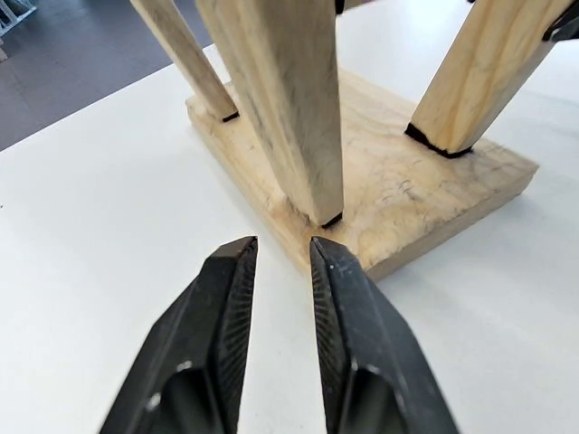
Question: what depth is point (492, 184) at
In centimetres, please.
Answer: around 15.0 centimetres

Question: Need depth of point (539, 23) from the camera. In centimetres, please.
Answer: around 10.2 centimetres

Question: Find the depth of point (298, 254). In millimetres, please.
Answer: around 143 millimetres

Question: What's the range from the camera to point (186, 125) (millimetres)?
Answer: around 272 millimetres

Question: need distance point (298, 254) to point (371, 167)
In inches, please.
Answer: around 2.9 inches

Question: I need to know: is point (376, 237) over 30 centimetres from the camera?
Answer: no

